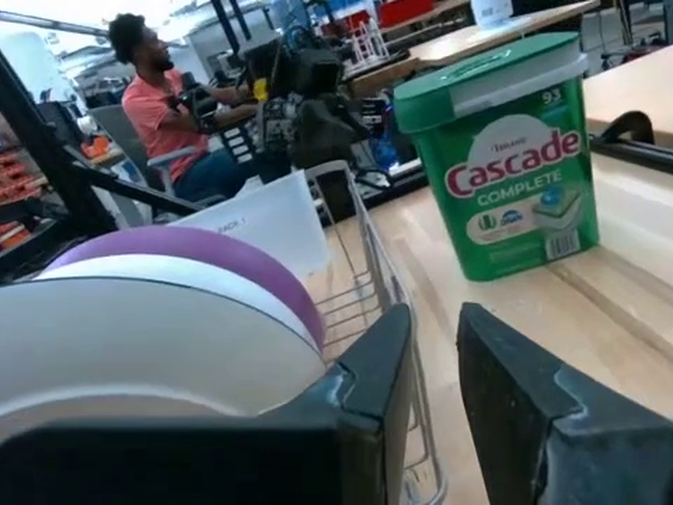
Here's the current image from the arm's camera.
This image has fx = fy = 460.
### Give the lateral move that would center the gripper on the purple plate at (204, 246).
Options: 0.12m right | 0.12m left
0.12m left

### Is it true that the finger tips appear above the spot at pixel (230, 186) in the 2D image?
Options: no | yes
no

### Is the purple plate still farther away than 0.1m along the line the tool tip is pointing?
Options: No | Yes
Yes

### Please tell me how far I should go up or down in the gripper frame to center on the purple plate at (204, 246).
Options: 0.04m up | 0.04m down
0.04m down

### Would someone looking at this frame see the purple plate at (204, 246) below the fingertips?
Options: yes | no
no

